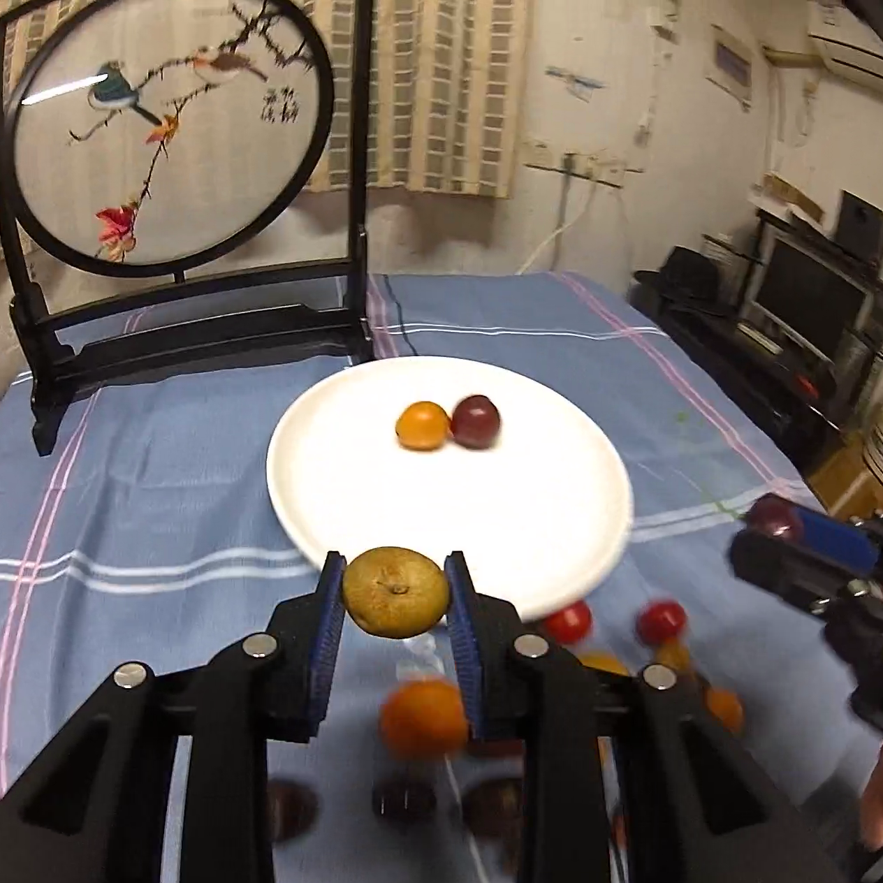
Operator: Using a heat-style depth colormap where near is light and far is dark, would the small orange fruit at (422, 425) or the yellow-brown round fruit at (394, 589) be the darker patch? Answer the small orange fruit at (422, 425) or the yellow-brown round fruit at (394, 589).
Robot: the small orange fruit
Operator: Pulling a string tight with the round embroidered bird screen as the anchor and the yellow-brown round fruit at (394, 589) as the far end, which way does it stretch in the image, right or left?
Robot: right
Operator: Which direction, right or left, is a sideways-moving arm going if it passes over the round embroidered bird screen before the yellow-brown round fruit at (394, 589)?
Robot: right
